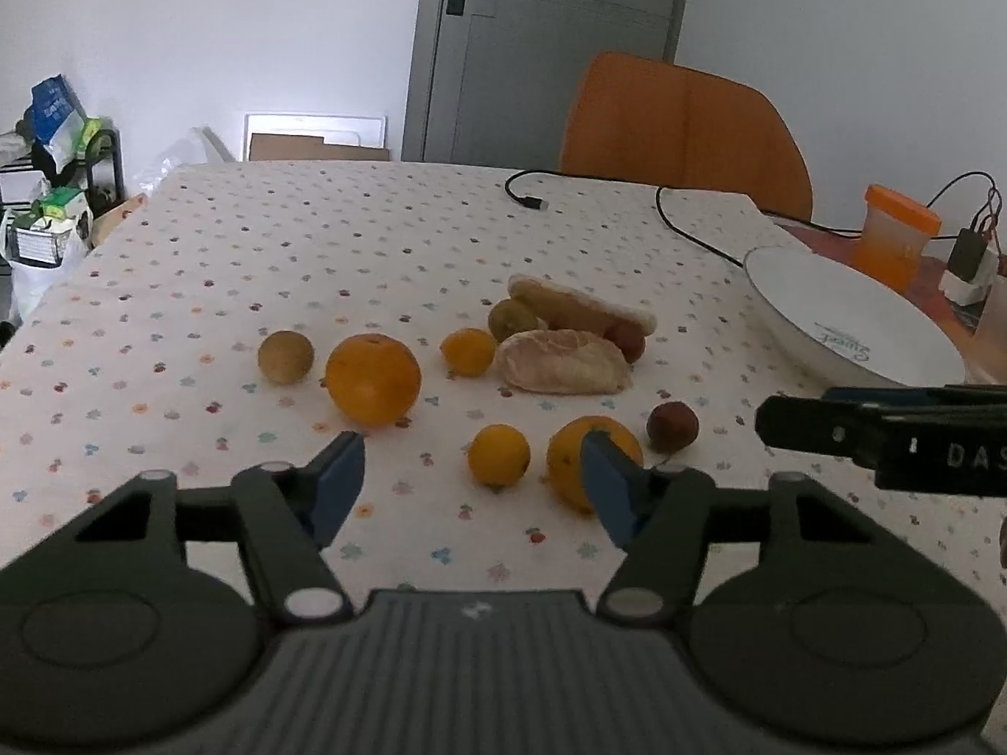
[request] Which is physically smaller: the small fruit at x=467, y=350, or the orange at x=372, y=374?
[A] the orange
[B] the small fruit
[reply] [B]
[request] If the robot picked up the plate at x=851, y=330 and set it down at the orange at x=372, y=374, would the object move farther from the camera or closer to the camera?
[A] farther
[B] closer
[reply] [B]
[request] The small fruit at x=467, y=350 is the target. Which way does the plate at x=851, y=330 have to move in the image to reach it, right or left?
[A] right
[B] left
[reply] [B]
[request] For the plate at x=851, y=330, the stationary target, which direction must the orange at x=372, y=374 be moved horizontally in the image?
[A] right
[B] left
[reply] [A]
